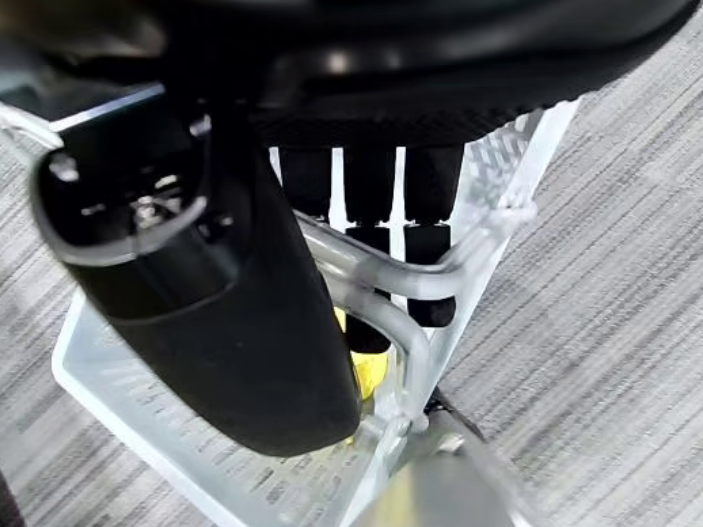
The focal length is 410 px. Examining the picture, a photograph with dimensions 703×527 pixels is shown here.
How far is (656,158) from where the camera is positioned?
0.586 metres

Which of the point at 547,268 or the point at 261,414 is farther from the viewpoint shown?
the point at 547,268

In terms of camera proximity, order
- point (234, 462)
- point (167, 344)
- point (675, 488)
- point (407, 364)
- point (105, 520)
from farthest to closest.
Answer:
point (105, 520) > point (675, 488) > point (234, 462) > point (407, 364) > point (167, 344)

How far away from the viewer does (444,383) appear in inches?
22.78

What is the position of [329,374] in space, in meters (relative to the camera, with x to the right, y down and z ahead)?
(-0.004, 0.021, 0.077)

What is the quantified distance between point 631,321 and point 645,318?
0.017m

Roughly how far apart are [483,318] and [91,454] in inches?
27.16

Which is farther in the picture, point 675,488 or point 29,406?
point 29,406

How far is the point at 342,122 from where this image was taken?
0.065 metres

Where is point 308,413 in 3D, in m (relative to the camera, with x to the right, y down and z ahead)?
(-0.008, 0.030, 0.079)

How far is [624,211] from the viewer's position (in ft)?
1.899

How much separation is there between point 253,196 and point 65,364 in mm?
329

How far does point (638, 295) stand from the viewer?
55.1 cm

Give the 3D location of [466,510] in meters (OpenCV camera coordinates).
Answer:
(0.039, 0.083, 0.137)

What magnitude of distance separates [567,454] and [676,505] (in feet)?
0.416

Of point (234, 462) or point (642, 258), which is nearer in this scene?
point (234, 462)

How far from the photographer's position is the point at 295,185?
0.113m

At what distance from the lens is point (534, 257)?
1.941ft

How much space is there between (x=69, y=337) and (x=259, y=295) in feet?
1.057

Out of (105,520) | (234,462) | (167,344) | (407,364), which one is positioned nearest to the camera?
(167,344)

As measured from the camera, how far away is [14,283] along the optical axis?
80.9cm

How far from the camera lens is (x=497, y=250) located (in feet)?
0.503

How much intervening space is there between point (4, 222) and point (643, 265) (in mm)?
1171
